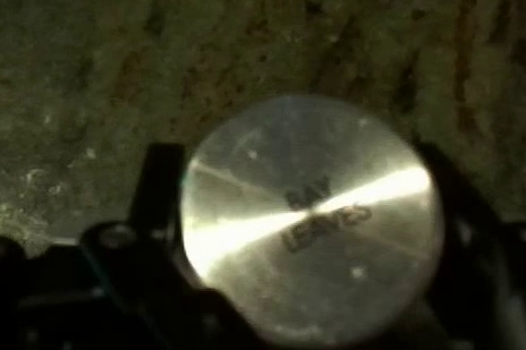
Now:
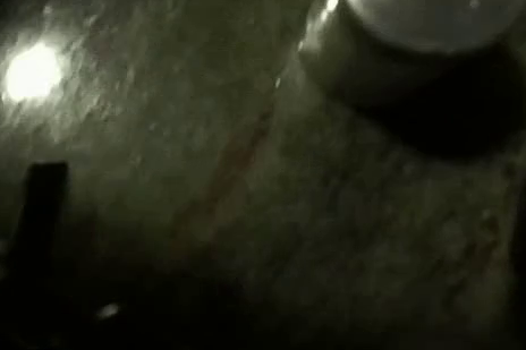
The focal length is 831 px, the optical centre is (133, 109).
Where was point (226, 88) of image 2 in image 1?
out of view
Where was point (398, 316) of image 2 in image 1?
out of view
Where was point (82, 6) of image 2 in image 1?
hidden
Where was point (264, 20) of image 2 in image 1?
hidden
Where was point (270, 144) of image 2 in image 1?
out of view
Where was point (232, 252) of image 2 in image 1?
out of view
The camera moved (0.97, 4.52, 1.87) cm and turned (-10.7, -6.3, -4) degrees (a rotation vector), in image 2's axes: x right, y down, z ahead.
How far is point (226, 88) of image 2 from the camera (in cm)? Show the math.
In image 1: out of view, so can't triangulate
Depth ≈ 27.3 cm
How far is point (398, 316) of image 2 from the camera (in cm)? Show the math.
In image 1: out of view, so can't triangulate
Depth ≈ 26.0 cm
